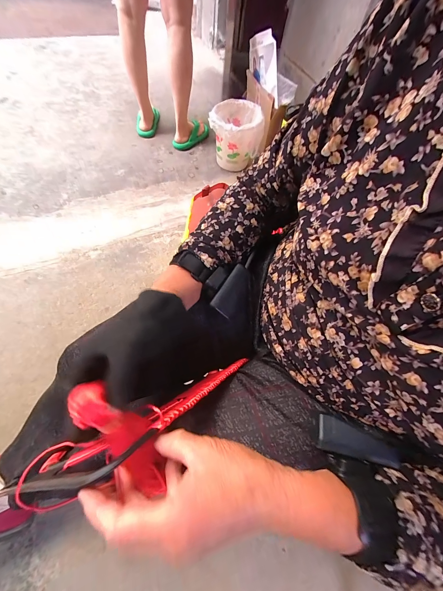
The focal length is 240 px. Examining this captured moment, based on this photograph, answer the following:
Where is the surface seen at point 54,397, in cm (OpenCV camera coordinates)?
(-25.4, 15.6, 37.2)

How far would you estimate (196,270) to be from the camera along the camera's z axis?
0.302m

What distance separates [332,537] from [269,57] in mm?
1388

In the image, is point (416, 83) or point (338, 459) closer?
point (416, 83)

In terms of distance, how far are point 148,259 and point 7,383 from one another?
572 millimetres

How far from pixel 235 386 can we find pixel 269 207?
24.7 centimetres

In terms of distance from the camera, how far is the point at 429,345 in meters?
0.172

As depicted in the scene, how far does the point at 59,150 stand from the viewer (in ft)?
3.870

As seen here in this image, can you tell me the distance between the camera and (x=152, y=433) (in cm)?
22.1

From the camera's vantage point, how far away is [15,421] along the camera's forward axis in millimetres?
664

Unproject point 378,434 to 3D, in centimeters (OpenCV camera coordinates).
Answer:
(16.6, 14.8, 25.4)

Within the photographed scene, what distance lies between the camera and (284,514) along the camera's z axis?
0.181 metres

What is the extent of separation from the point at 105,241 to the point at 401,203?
1026mm

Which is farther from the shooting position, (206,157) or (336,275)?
(206,157)

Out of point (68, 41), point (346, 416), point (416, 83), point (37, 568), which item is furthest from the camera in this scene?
point (68, 41)

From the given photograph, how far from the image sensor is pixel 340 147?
207 mm

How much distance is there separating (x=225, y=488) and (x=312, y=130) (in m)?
0.320

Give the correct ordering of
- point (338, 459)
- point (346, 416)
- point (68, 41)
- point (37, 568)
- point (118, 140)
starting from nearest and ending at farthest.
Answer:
point (338, 459), point (346, 416), point (37, 568), point (118, 140), point (68, 41)

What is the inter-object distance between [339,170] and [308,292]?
117mm

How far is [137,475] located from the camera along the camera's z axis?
224 mm

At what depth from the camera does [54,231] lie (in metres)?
0.979

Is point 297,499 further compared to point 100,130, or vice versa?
point 100,130

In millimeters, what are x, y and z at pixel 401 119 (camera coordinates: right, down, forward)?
(123, -120, 167)
